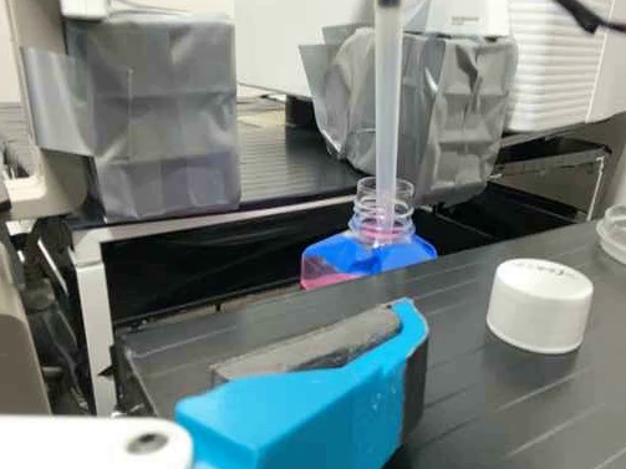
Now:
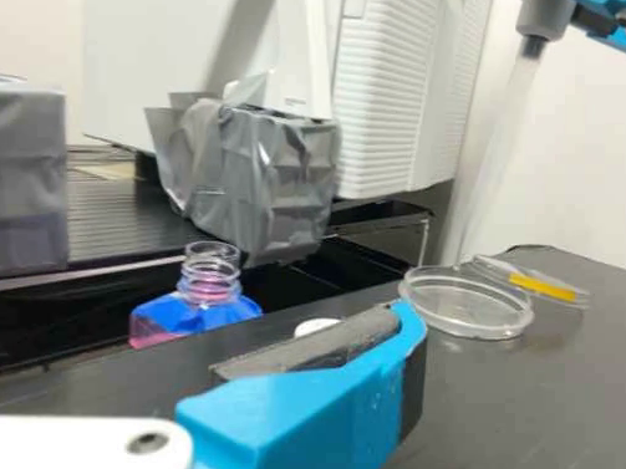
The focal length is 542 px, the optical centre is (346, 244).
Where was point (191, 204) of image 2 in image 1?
[348, 145]
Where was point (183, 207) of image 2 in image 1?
[339, 148]
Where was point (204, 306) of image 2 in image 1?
[378, 246]
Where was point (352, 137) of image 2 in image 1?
[529, 58]
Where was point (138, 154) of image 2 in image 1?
[289, 100]
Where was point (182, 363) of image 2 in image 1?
[366, 304]
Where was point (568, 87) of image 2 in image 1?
out of view
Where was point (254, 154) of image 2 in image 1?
[419, 83]
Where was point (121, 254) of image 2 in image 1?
[286, 195]
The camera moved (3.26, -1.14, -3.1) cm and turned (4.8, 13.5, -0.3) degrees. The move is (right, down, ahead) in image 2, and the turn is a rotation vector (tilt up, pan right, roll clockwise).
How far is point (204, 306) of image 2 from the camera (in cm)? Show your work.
Same point in image 1: (378, 246)
Lens distortion: small
Without the rotation = (378, 246) rotated by (-4.8, -13.5, 0.3) degrees = (249, 292)
Disparity in x = 249 − 204 = 45 px
Pixels from centre = 249 − 346 = -97 px
Depth = (focal length × move right − pixels from centre × move ahead) ÷ disparity = (542 × 3.26 − (-97) × (-3.1)) ÷ 45 = (1766.92 − 300.7) ÷ 45 = 1466.22 ÷ 45 = 32.6 cm
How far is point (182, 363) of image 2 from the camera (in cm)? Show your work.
Same point in image 1: (366, 304)
Lens distortion: small
Without the rotation = (366, 304) rotated by (-4.8, -13.5, 0.3) degrees = (236, 352)
Disparity in x = 236 − 182 = 54 px
Pixels from centre = 236 − 346 = -110 px
Depth = (focal length × move right − pixels from centre × move ahead) ÷ disparity = (542 × 3.26 − (-110) × (-3.1)) ÷ 54 = (1766.92 − 341) ÷ 54 = 1425.92 ÷ 54 = 26.4 cm
